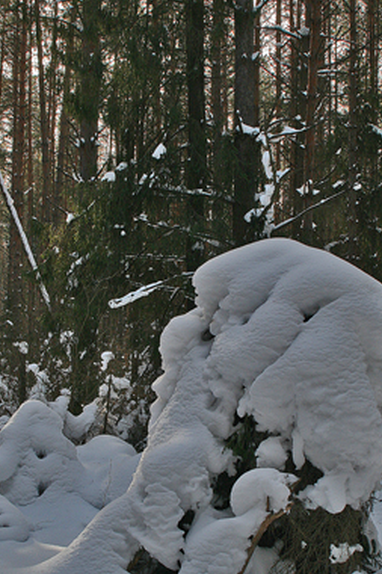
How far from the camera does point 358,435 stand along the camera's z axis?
9.39 ft

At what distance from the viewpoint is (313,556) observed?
10.0ft

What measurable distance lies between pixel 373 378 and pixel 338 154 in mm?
6310

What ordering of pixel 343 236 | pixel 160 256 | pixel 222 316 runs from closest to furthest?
1. pixel 222 316
2. pixel 160 256
3. pixel 343 236

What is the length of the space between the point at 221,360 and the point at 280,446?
599 millimetres

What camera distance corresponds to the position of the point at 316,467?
9.89ft

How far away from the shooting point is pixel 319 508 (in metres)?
3.03

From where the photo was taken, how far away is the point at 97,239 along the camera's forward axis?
23.0 ft

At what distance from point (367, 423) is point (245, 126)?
492 centimetres

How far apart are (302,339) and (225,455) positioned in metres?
0.80

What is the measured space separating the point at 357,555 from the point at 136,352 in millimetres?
4821

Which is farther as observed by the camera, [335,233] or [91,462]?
[335,233]

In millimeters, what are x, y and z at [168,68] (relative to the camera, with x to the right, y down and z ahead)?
(-277, -2687, 7636)

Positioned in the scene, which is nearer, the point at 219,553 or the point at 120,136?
the point at 219,553

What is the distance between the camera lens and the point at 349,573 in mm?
3063

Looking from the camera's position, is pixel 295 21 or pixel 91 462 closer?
pixel 91 462

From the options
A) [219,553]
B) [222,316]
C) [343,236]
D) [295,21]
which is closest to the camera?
[219,553]

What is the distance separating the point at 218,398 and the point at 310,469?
662 millimetres

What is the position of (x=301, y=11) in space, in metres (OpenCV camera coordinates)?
(3.12, -7.69, 17.43)

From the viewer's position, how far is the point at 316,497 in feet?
9.28

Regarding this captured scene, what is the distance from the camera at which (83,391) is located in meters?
8.21

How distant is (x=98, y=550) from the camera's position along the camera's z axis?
10.1ft

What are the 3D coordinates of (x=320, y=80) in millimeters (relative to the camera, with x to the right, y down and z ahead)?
(2273, -3553, 10619)
